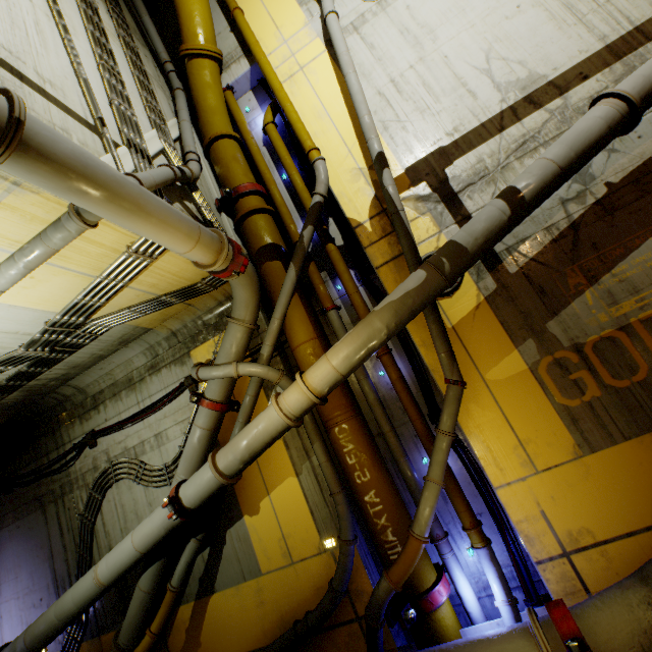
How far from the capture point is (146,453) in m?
7.05

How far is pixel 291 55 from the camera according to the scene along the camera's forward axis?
7387 millimetres

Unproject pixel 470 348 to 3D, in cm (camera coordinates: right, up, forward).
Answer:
(235, -37, 532)

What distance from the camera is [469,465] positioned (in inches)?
216

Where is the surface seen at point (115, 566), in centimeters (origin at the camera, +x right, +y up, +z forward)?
(-351, -402, 544)

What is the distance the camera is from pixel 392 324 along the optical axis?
181 inches

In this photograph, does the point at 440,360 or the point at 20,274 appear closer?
the point at 20,274

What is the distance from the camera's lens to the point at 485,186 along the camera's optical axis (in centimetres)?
562

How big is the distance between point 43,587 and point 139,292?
294 inches

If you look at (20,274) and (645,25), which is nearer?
(20,274)

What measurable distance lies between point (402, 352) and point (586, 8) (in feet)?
21.7

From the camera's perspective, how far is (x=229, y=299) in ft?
22.5

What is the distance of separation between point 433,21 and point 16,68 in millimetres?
6929

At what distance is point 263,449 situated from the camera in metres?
5.07

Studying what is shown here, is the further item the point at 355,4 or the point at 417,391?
the point at 355,4

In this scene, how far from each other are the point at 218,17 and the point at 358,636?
1360 cm

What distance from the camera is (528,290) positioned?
518 centimetres

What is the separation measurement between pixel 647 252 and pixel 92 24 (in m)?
9.59

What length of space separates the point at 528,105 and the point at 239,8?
6.87 m

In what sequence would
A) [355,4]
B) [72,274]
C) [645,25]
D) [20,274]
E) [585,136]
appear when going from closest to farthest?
[20,274]
[585,136]
[72,274]
[645,25]
[355,4]

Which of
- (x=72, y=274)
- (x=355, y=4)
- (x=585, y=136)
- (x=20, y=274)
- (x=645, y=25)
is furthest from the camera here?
(x=355, y=4)

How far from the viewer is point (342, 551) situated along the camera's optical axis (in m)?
5.23

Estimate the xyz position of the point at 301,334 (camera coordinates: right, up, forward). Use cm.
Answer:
(-46, -16, 602)
